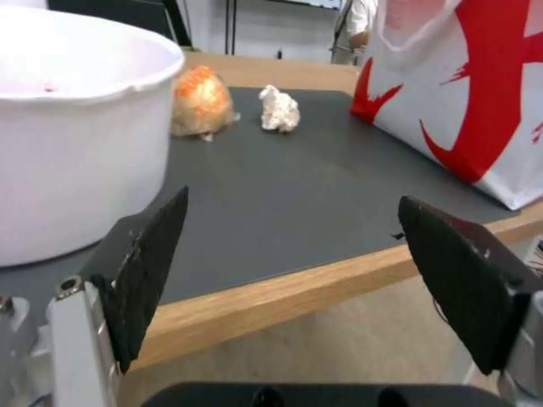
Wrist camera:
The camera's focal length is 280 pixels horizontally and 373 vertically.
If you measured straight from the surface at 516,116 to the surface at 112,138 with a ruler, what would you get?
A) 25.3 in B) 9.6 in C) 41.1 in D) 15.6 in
D)
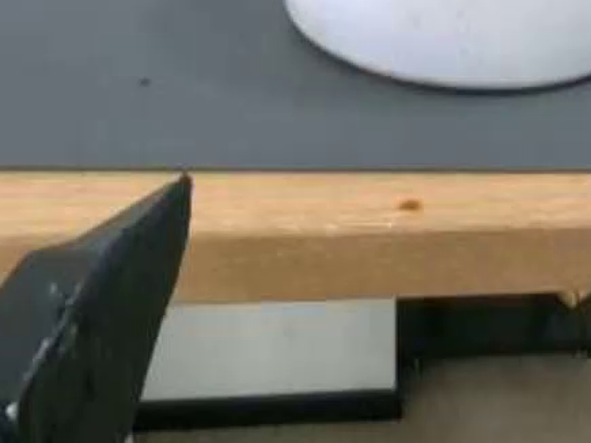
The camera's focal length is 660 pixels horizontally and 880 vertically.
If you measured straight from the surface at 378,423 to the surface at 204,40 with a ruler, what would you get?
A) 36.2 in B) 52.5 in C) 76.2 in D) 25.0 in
A)
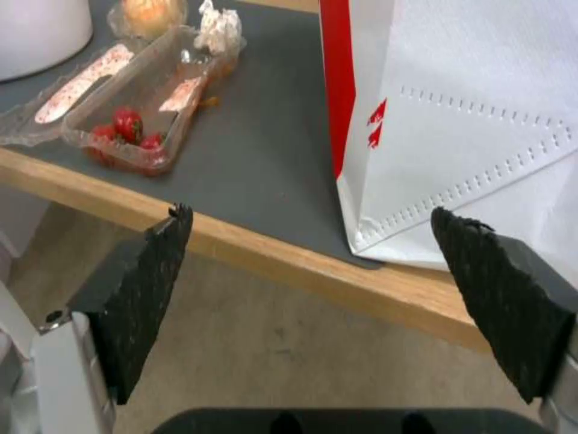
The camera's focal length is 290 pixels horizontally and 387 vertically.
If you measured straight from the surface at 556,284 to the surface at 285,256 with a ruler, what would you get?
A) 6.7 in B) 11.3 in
A)
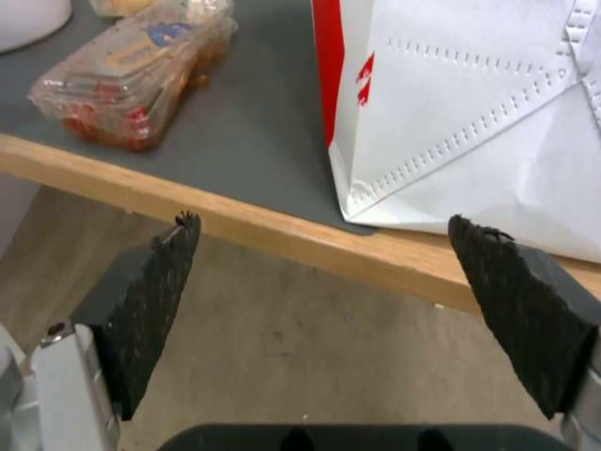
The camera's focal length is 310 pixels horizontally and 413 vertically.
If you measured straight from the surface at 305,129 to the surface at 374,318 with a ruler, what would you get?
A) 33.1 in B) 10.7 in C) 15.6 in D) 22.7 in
A)
